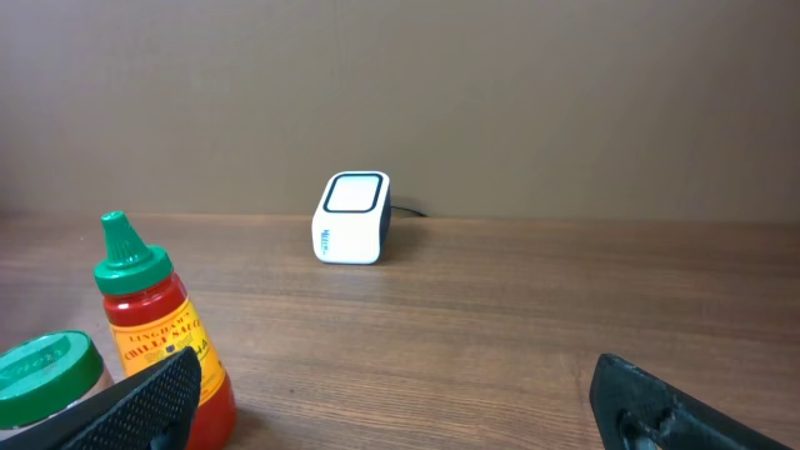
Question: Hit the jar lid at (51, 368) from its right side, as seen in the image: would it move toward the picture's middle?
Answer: No.

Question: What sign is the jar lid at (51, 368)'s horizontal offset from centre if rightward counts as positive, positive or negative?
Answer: Negative.

